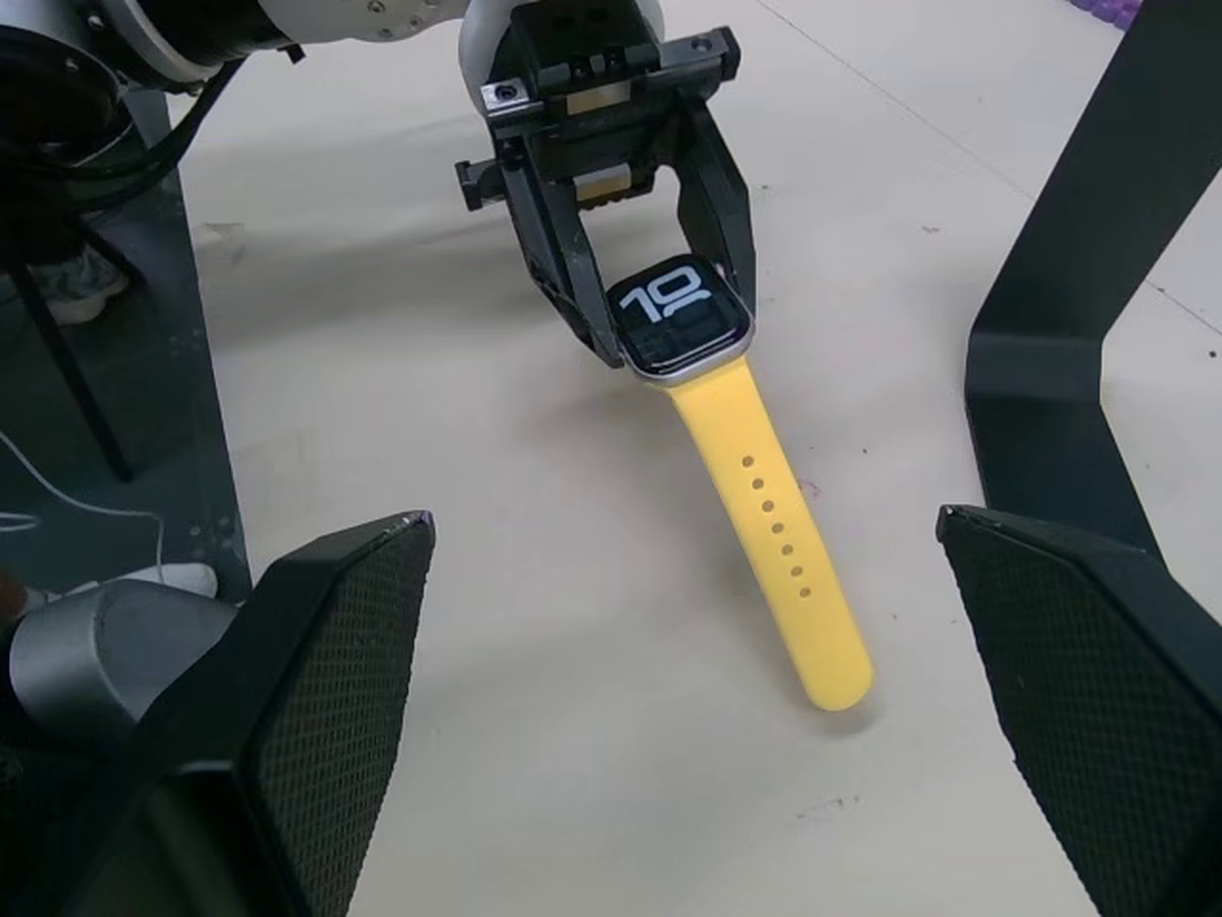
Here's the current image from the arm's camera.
I'm about to grab the yellow strap. How wide is it?

2.0 centimeters

Along its longest axis, how long is the yellow strap?

10.0 centimeters

